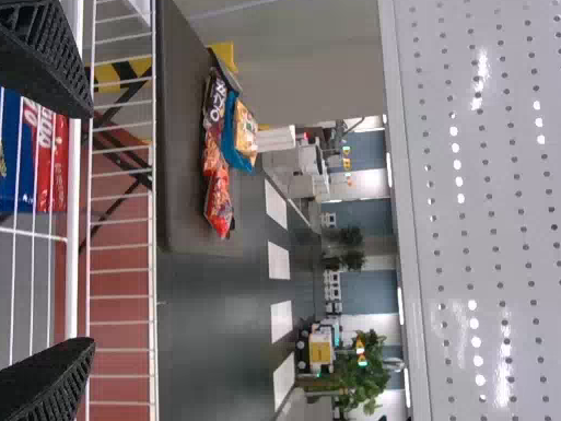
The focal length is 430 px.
closer one? the spot at pixel (219,158) / the spot at pixel (179,242)
Answer: the spot at pixel (179,242)
Need the farther of the spot at pixel (77,149) and the spot at pixel (509,401) from the camera.
Answer: the spot at pixel (77,149)
does the spot at pixel (230,97) sit closer to the lens than the spot at pixel (437,346) does
Answer: no
Check whether the distance from the camera to the spot at pixel (412,124) exceeds 90 centimeters.
Answer: no
Next, the distance between the spot at pixel (179,242) and the spot at pixel (77,149).
Answer: around 75.5 centimeters
Tell me how far it is between the spot at pixel (412,124) and the spot at pixel (230,97).
Answer: around 126.4 centimeters
How far do you reckon the spot at pixel (509,401) is from the spot at pixel (437,346)?
Answer: around 7.1 centimeters
